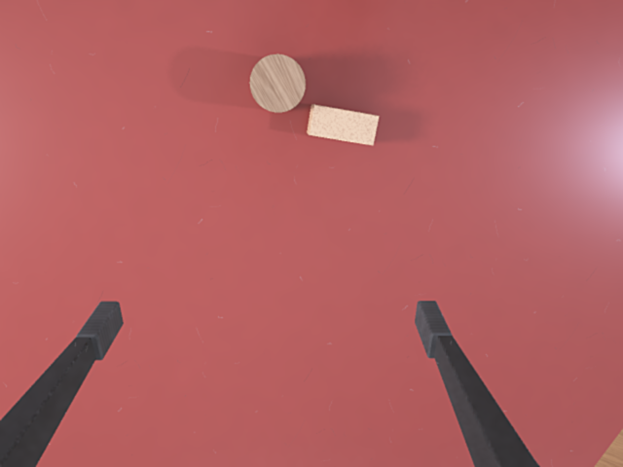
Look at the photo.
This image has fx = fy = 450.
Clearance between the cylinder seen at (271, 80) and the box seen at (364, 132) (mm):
15
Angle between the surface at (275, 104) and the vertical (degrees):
90
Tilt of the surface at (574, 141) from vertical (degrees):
90
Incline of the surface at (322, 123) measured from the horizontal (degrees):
0
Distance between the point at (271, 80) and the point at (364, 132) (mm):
109
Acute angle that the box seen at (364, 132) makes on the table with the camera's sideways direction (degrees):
9
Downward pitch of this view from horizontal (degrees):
73
